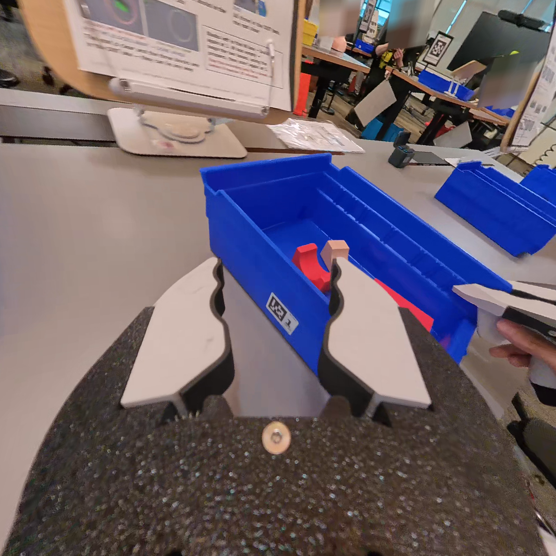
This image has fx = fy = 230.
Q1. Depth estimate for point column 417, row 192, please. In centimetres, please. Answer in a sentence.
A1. Measured from the camera, point column 417, row 192 is 69 centimetres away.

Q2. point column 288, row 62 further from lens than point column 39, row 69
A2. no

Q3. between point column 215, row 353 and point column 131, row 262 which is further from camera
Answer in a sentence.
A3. As for point column 215, row 353 and point column 131, row 262, the farther away is point column 131, row 262.

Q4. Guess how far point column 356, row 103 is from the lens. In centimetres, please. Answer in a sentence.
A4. From where the picture was taken, point column 356, row 103 is about 382 centimetres away.

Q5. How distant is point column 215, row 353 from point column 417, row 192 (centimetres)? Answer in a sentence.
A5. Point column 215, row 353 lies at a distance from point column 417, row 192 of about 81 centimetres.

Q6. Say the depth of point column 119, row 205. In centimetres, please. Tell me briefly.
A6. Point column 119, row 205 is at a depth of 30 centimetres.

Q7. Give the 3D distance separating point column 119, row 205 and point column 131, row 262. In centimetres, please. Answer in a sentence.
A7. Going straight from point column 119, row 205 to point column 131, row 262 covers 10 centimetres.

